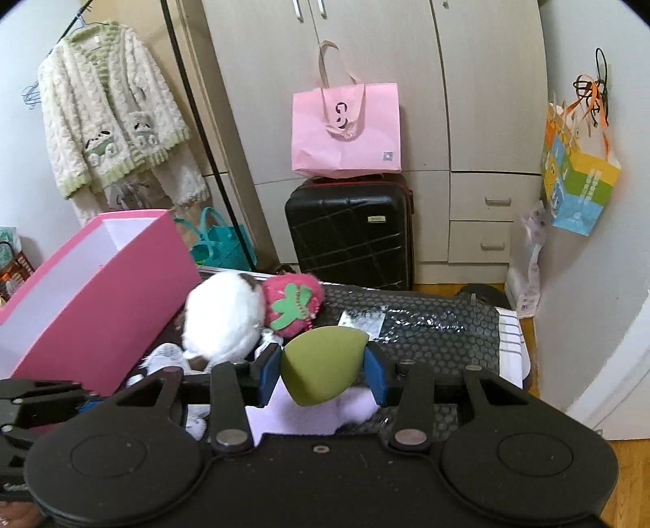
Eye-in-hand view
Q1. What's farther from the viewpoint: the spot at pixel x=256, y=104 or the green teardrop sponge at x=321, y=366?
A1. the spot at pixel x=256, y=104

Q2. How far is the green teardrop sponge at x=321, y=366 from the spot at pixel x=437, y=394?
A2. approximately 2.5 inches

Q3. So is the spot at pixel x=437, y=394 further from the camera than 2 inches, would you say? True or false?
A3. true

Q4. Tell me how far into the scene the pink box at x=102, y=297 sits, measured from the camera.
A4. approximately 9.5 inches

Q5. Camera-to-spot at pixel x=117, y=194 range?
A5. approximately 50.5 inches

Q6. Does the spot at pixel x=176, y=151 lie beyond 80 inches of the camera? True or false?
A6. false

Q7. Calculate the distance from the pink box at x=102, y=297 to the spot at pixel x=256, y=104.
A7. approximately 34.2 inches

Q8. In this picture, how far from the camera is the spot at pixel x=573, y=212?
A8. approximately 17.9 inches

